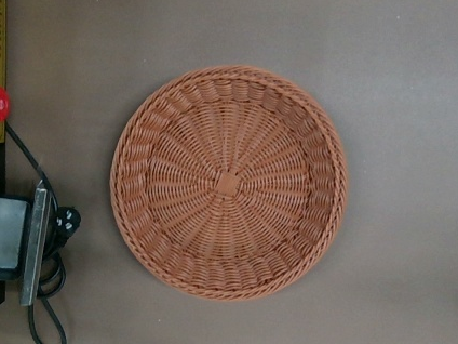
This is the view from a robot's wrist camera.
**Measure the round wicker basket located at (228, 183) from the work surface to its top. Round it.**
0.06 metres.

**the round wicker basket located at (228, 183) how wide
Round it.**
0.29 metres.

